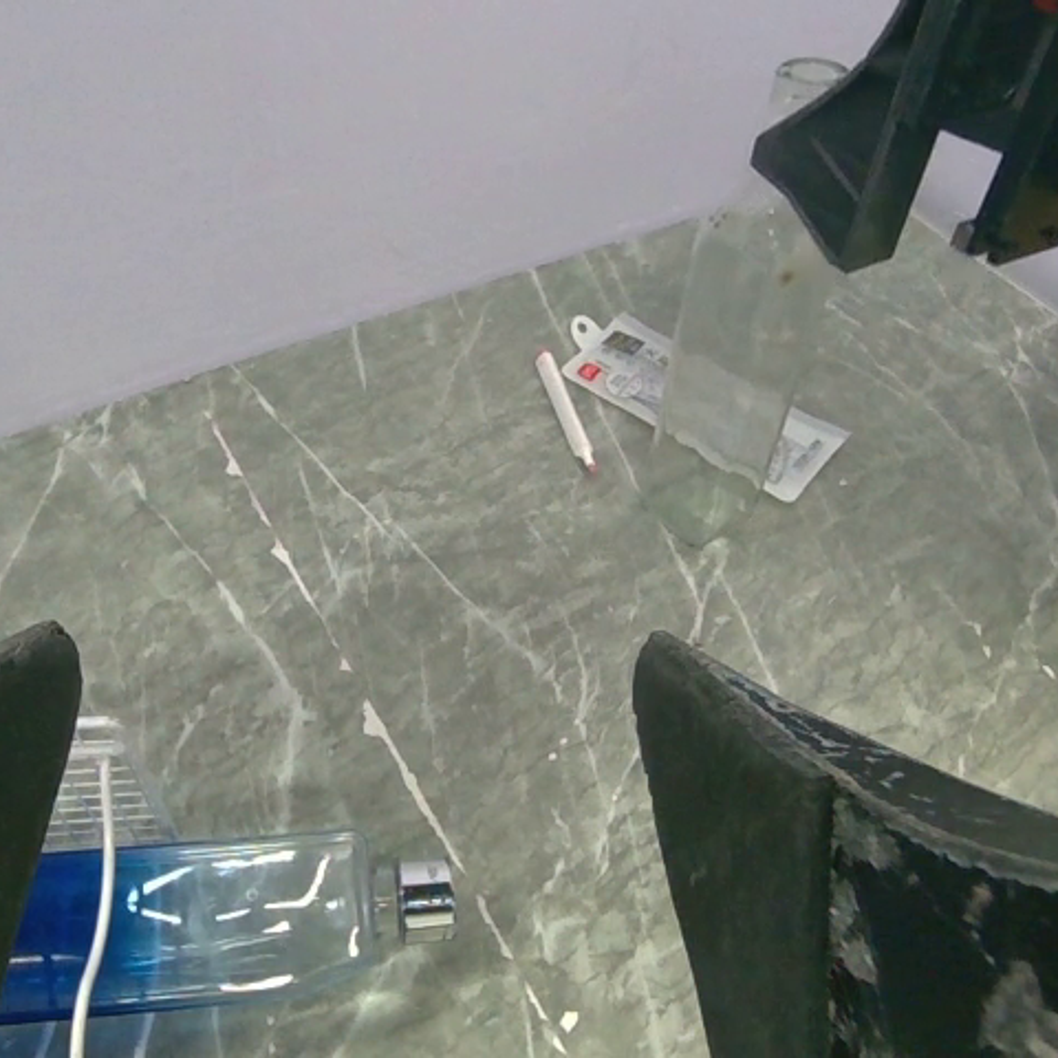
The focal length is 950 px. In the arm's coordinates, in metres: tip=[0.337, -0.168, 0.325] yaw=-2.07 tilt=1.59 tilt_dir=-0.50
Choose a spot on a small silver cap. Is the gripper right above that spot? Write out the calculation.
Small silver cap: pixel (424, 876)
Going straight down, the gripper lands: below the image
Offset right in the image: about 0.023 m
Offset up in the image: about 0.059 m
Image right, in the arm's axes = (cos(yaw), sin(yaw)) = (cos(-2.07), sin(-2.07)) = (-0.479, -0.878)
Image up, in the arm's axes = (-sin(yaw), cos(yaw)) = (0.878, -0.479)
Move = offset right * image right + offset up * image up = 0.023 * (-0.479, -0.878) + 0.059 * (0.878, -0.479) = (0.041, -0.048) m
Target = tip + move = (0.337, -0.168) + (0.041, -0.048) = (0.378, -0.216) m
Length of the move = sqrt(0.041^2 + (-0.048)^2) = 0.063 m
Lined up (within 0.02 m)? 0.063 >= 0.02, so no
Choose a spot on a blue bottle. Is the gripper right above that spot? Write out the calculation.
Blue bottle: pixel (247, 920)
Going straight down, the gripper lands: below the image
Offset right in the image: about -0.045 m
Offset up in the image: about 0.036 m
Image right, in the arm's axes = (cos(yaw), sin(yaw)) = (cos(-2.07), sin(-2.07)) = (-0.479, -0.878)
Image up, in the arm's axes = (-sin(yaw), cos(yaw)) = (0.878, -0.479)
Move = offset right * image right + offset up * image up = -0.045 * (-0.479, -0.878) + 0.036 * (0.878, -0.479) = (0.053, 0.022) m
Target = tip + move = (0.337, -0.168) + (0.053, 0.022) = (0.390, -0.146) m
Length of the move = sqrt(0.053^2 + 0.022^2) = 0.057 m
Lined up (within 0.02 m)? 0.057 >= 0.02, so no
